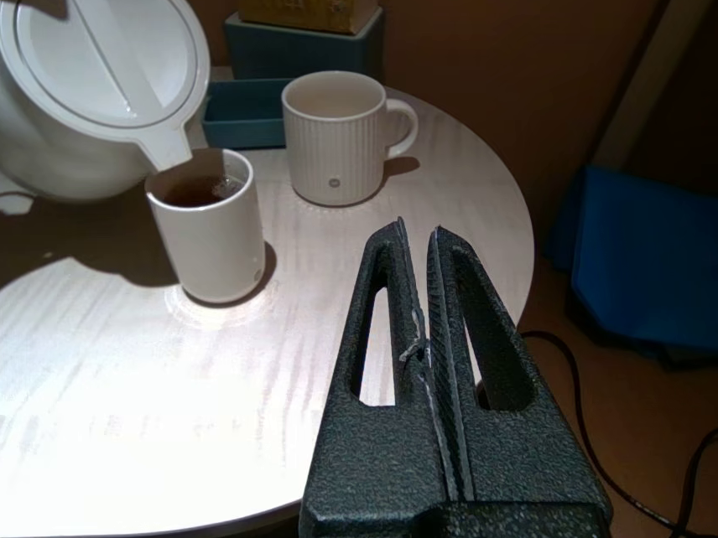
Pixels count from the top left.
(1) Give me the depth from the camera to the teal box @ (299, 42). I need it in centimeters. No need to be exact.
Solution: 58 centimeters
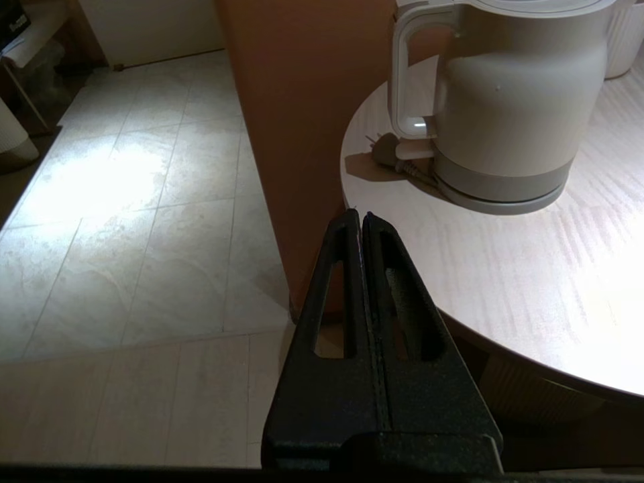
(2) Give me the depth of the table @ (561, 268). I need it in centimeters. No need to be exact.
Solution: 37 centimeters
